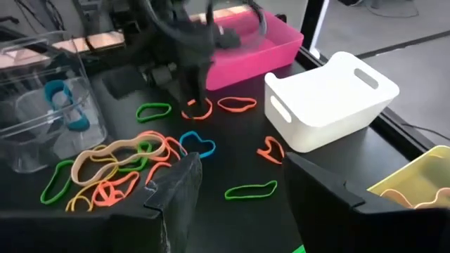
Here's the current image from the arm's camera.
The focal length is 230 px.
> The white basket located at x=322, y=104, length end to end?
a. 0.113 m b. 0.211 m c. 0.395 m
b
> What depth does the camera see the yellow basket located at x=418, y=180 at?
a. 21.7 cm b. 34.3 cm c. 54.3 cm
b
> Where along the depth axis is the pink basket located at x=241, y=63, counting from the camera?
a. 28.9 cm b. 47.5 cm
b
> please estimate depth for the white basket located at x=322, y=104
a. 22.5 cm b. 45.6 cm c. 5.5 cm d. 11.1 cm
b
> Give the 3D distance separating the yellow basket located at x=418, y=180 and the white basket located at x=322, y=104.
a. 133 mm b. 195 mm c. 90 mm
b
